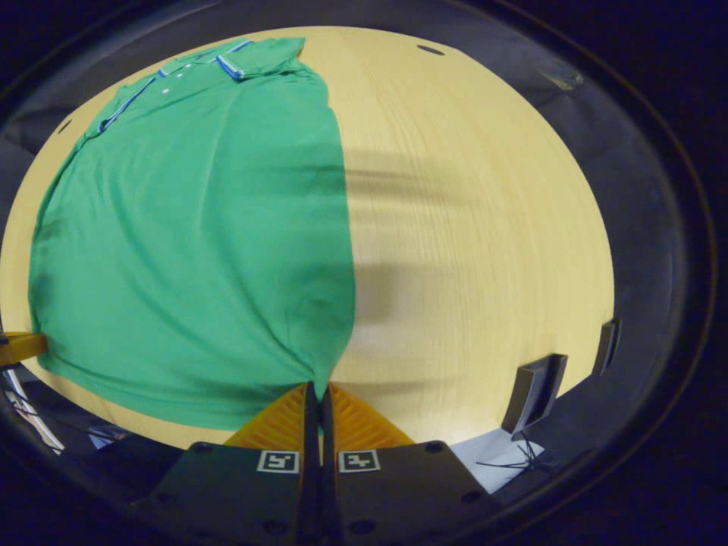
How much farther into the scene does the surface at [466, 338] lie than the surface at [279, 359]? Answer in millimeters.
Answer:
Around 26 millimetres.
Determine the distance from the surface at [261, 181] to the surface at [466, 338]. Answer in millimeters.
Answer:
Around 177 millimetres.
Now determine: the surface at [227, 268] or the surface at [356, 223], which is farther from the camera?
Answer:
The surface at [356, 223].
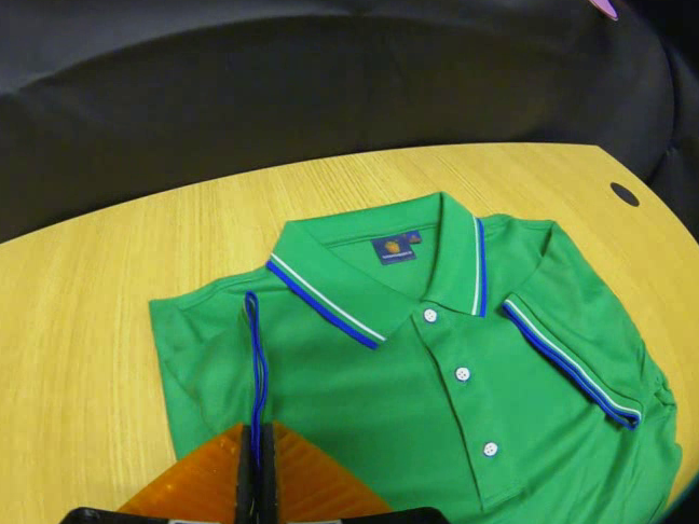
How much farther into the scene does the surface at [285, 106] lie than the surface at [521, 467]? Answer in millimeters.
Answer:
Around 154 millimetres.
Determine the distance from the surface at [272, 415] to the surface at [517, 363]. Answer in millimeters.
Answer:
Around 147 millimetres.
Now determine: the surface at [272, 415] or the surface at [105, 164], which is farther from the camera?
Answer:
The surface at [105, 164].
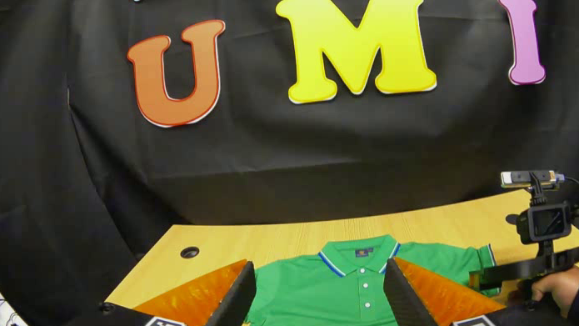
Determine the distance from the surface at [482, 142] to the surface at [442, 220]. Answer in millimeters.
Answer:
Around 245 millimetres.
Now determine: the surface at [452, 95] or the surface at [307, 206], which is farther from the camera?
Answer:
The surface at [307, 206].
